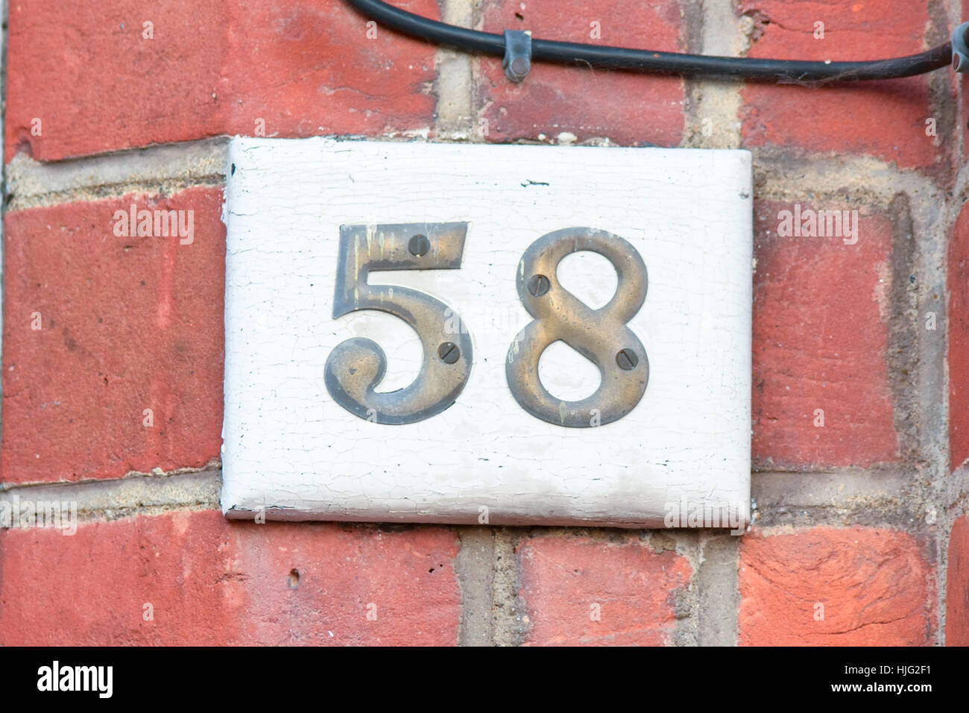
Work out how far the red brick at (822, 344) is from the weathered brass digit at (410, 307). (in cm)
The distance is about 10.8 cm.
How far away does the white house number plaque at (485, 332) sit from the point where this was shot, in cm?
Roughly 51.0 cm from the viewpoint.
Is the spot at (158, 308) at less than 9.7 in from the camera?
No.
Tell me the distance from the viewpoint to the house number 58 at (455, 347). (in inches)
The camera is 20.0 in from the house number 58 at (455, 347).
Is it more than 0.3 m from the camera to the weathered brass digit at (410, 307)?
Yes.
